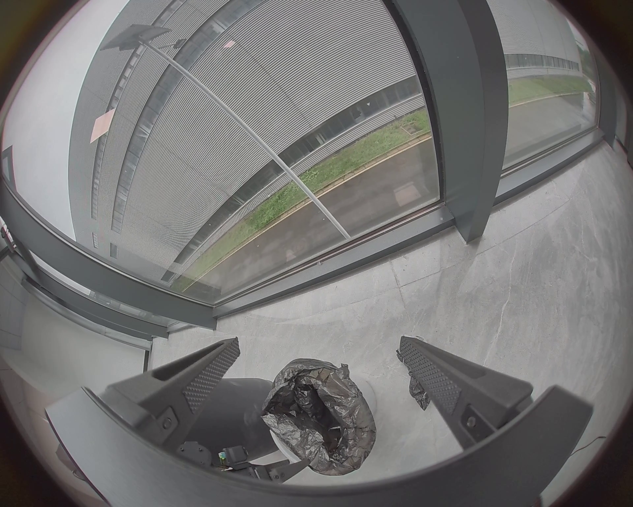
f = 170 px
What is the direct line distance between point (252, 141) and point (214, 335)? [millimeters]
1171 millimetres
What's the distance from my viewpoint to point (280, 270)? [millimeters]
753 millimetres
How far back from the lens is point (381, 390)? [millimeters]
411 millimetres
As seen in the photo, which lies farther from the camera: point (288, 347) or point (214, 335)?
point (214, 335)
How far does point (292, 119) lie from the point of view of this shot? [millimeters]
291 millimetres
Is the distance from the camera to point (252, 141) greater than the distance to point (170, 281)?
no
